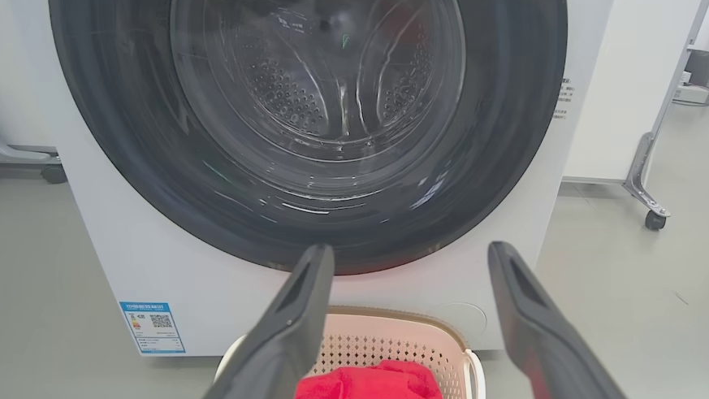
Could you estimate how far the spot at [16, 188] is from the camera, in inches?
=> 39.9
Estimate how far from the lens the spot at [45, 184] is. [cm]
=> 104.1
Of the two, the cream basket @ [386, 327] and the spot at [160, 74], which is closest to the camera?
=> spot at [160, 74]
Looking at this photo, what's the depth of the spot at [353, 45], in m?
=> 0.472
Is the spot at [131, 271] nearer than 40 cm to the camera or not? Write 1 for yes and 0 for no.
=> 0
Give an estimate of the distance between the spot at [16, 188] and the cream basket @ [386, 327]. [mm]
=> 987
